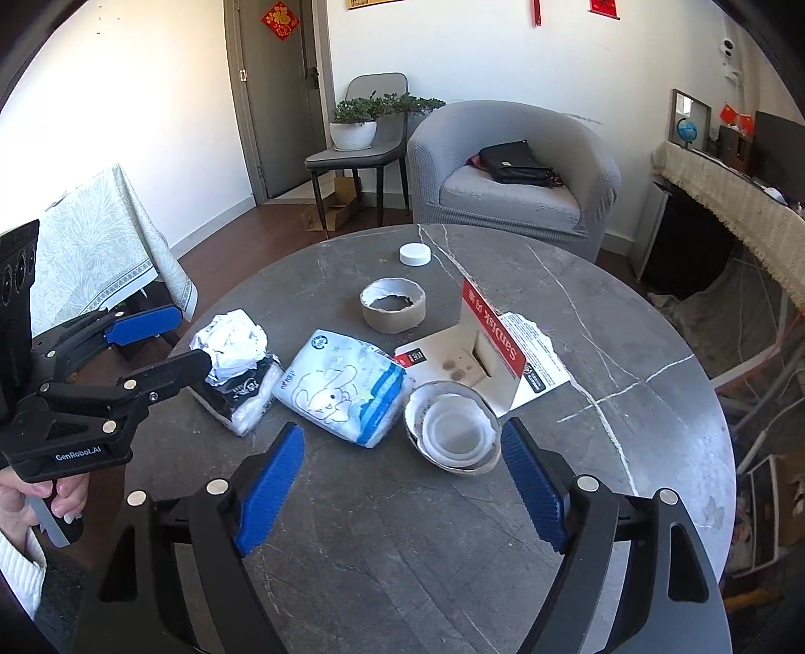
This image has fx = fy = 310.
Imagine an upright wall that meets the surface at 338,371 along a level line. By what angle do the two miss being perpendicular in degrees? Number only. 11
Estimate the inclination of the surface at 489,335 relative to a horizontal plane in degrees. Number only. 86
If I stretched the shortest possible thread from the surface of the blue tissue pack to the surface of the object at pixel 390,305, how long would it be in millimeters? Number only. 32
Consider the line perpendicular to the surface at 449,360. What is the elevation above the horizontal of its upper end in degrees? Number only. 86
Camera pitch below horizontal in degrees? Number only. 43
